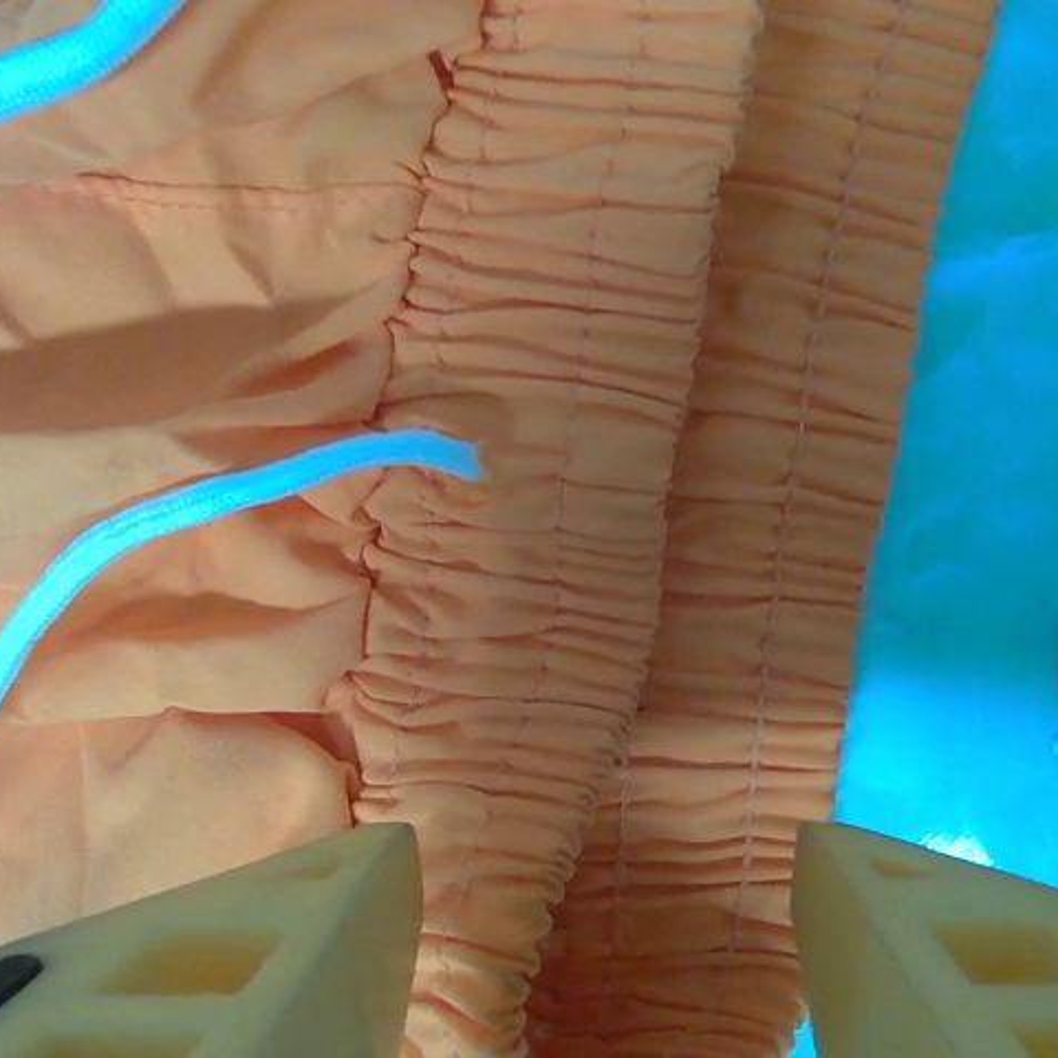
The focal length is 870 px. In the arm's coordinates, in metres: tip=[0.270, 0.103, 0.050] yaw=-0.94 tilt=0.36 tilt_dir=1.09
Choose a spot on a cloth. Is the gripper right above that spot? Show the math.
Cloth: at (609, 243)
Spot straight below the gripper: (642, 757)
Offset right in the image ≈ -0.003 m
Offset up in the image ≈ 0.069 m
Image right, in the arm's axes = (cos(yaw), sin(yaw)) = (cos(-0.94), sin(-0.94)) = (0.590, -0.808)
Image up, in the arm's axes = (-sin(yaw), cos(yaw)) = (0.808, 0.590)
Move = offset right * image right + offset up * image up = -0.003 * (0.590, -0.808) + 0.069 * (0.808, 0.590) = (0.054, 0.043) m
New position = tip + move = (0.270, 0.103) + (0.054, 0.043) = (0.324, 0.146) m
Distance to move = sqrt(0.054^2 + 0.043^2) = 0.069 m
Lined up (within 0.02 m)? 0.069 >= 0.02, so no
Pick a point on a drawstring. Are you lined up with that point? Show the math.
Drawstring: at (217, 497)
Spot straight below the gripper: (642, 757)
Offset right in the image ≈ -0.050 m
Offset up in the image ≈ 0.038 m
Image right, in the arm's axes = (cos(yaw), sin(yaw)) = (cos(-0.94), sin(-0.94)) = (0.590, -0.808)
Image up, in the arm's axes = (-sin(yaw), cos(yaw)) = (0.808, 0.590)
Move = offset right * image right + offset up * image up = -0.050 * (0.590, -0.808) + 0.038 * (0.808, 0.590) = (0.001, 0.063) m
New position = tip + move = (0.270, 0.103) + (0.001, 0.063) = (0.271, 0.166) m
Distance to move = sqrt(0.001^2 + 0.063^2) = 0.063 m
Lined up (within 0.02 m)? 0.063 >= 0.02, so no
